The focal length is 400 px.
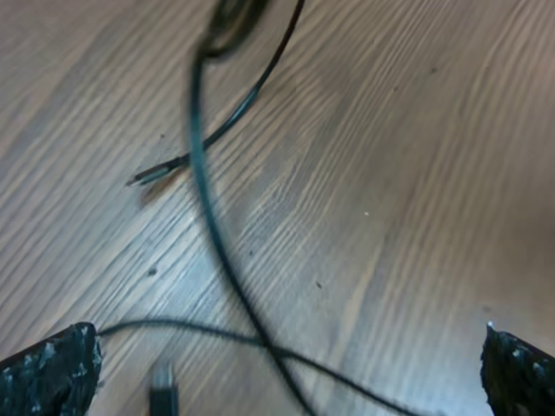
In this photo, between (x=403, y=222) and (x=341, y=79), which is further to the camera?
(x=341, y=79)

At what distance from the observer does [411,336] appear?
0.29 meters

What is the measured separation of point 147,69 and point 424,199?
24.8 cm

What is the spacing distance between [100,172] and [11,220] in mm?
64

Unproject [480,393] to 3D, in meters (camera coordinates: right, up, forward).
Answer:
(0.149, -0.137, 0.281)

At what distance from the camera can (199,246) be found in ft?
0.94

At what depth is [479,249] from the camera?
0.31 meters

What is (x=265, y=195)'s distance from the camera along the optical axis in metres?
0.30

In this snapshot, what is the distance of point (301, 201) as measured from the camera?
30.5 cm

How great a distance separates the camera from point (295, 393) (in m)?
0.27

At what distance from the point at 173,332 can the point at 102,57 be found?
0.22m

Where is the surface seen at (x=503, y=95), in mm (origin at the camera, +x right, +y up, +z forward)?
(216, 108, 365)

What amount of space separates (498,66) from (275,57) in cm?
22.2

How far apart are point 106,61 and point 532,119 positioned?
382mm

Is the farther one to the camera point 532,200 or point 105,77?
point 532,200

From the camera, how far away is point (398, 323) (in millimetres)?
288

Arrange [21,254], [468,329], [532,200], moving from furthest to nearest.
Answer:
[532,200] > [468,329] > [21,254]

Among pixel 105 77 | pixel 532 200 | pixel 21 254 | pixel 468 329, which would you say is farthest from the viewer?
pixel 532 200

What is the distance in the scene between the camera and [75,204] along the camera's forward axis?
28.2cm

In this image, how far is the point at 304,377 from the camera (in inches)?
10.57

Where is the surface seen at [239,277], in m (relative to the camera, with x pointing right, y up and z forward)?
(-0.026, -0.049, 0.282)

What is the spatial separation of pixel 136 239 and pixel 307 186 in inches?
5.18

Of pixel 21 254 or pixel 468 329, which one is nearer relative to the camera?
pixel 21 254
